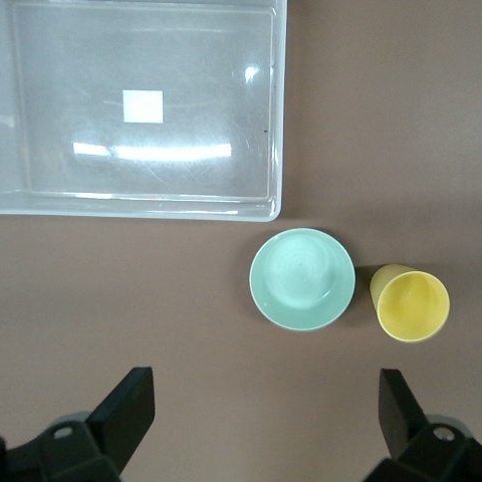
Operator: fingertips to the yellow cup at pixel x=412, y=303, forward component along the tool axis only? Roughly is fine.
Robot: 30 cm
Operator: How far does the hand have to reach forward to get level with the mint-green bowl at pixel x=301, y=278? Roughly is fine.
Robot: 32 cm
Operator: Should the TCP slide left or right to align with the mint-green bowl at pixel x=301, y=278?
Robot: Right
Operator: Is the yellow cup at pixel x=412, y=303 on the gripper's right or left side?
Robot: Right
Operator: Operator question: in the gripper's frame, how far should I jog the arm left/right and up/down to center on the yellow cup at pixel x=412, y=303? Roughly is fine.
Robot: Right by 16 cm, down by 3 cm
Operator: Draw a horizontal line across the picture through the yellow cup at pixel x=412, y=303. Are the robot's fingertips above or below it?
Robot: Below
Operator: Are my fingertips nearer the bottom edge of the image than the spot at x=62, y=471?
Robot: No
